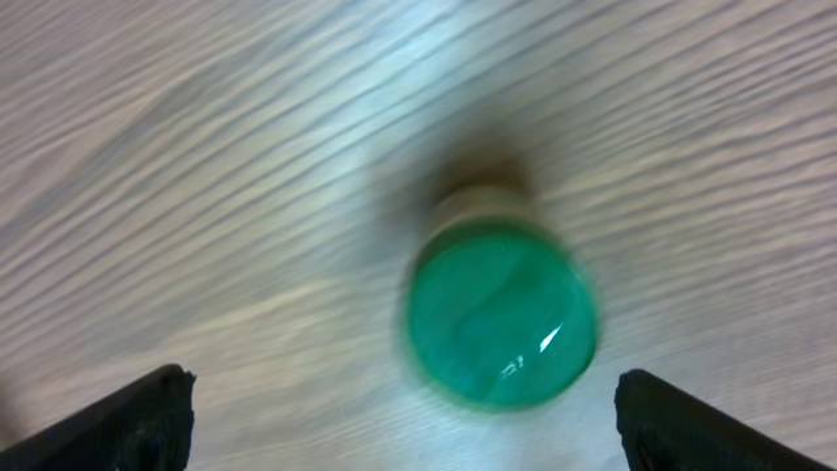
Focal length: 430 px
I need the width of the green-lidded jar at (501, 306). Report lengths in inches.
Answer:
2.5 inches
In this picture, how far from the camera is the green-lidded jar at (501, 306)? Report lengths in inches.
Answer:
5.6 inches
